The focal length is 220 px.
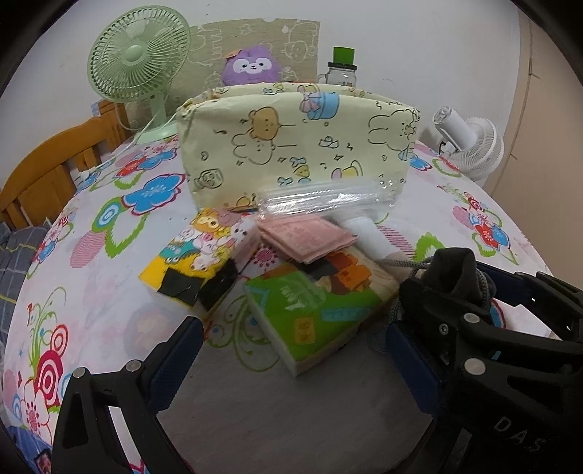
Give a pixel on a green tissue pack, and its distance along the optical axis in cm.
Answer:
(310, 310), 10.4 cm

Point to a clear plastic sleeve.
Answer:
(328, 197)

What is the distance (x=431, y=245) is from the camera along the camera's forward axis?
17.2 centimetres

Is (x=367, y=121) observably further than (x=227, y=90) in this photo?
No

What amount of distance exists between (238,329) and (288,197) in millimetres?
97

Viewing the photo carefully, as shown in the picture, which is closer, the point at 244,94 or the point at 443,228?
the point at 443,228

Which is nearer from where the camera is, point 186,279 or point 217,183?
point 186,279

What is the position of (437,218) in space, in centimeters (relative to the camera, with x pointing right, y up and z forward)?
(15.1, 3.8, 19.9)

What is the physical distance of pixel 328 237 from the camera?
0.135 meters

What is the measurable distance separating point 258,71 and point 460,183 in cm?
47.4

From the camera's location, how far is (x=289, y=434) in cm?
8.3

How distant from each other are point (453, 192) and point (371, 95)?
168mm

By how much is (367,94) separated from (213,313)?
0.274 meters

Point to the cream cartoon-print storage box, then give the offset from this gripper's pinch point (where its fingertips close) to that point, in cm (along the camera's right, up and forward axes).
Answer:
(291, 142), offset (-0.1, 11.5, 1.5)

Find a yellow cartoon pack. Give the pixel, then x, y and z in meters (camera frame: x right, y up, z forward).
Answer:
(196, 255), at (-0.059, 0.000, 0.127)

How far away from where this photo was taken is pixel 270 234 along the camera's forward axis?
5.79 inches

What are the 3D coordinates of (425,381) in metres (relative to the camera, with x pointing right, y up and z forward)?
(0.048, -0.046, 0.062)

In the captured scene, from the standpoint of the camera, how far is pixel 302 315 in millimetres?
102

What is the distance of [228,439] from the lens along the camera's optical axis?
0.260 feet

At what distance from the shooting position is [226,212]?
0.499ft

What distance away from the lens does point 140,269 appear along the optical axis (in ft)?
0.481
